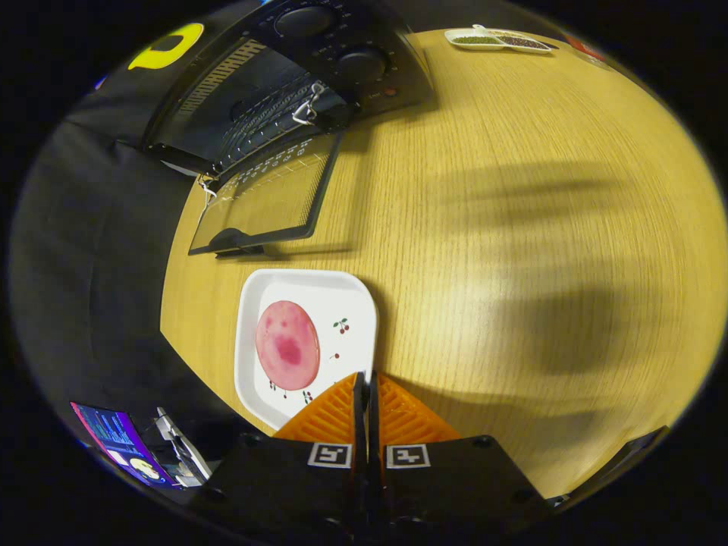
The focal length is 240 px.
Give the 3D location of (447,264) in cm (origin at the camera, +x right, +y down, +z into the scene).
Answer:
(4.8, -0.6, 13.4)

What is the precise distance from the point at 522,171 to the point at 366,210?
0.377 ft

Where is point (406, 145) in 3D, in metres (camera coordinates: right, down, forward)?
(0.032, -0.115, 0.166)

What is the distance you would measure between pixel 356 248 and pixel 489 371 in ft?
0.415

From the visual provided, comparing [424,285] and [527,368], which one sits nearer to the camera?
[527,368]

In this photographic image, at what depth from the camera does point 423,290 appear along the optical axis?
0.139 metres

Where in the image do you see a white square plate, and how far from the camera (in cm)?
[351,296], 15.5 cm

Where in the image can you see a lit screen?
[120, 444]

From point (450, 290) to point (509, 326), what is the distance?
0.132 feet

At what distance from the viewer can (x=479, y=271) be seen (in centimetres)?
12.1

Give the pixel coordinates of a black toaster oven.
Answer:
(305, 68)

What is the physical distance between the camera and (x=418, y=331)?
0.135m

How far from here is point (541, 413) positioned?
8.0 centimetres

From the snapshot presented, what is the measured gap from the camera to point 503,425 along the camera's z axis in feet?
0.298

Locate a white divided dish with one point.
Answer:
(500, 40)

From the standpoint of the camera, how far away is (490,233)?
12.2cm

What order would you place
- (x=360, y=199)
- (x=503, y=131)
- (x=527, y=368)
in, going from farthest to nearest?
(x=360, y=199) → (x=503, y=131) → (x=527, y=368)

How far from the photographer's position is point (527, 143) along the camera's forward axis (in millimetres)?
110

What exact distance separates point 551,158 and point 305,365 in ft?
0.757

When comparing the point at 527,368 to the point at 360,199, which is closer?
the point at 527,368

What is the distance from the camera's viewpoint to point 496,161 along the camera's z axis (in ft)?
0.405
